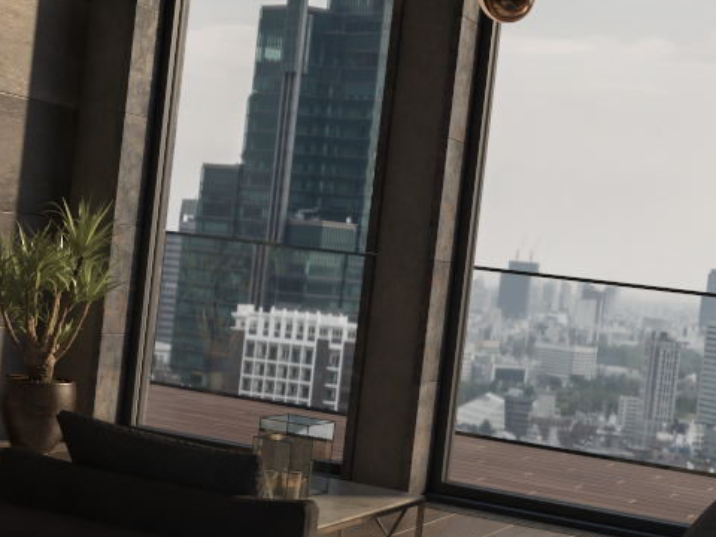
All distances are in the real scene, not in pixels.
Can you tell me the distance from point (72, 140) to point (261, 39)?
1190mm

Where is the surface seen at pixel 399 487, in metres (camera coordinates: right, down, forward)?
(0.20, 1.08, 6.50)

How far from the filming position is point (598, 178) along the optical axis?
6373mm

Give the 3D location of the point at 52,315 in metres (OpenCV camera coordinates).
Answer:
(-1.54, 0.24, 6.90)

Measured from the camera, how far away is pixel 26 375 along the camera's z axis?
6.99 meters

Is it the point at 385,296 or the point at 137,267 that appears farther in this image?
the point at 137,267

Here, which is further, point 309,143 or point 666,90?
point 309,143

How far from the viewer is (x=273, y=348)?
7.17 metres

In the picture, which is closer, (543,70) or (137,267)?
(543,70)

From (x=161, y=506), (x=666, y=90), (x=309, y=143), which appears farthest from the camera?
(x=309, y=143)

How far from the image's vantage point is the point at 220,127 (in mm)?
7375

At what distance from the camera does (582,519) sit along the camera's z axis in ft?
20.7

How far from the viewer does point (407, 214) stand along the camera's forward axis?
258 inches

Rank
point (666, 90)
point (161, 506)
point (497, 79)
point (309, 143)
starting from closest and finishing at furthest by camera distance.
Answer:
point (161, 506) → point (666, 90) → point (497, 79) → point (309, 143)

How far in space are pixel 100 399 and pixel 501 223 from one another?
8.02 feet

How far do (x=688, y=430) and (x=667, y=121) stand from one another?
148cm

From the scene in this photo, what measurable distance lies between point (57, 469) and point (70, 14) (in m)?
4.89

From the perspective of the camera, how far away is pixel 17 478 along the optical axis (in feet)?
9.59

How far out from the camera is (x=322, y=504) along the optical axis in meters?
4.57

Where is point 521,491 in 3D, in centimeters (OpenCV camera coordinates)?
(81, 111, 649)

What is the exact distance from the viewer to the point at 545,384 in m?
6.46

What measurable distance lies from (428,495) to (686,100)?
2327 millimetres

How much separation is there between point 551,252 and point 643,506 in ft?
4.32
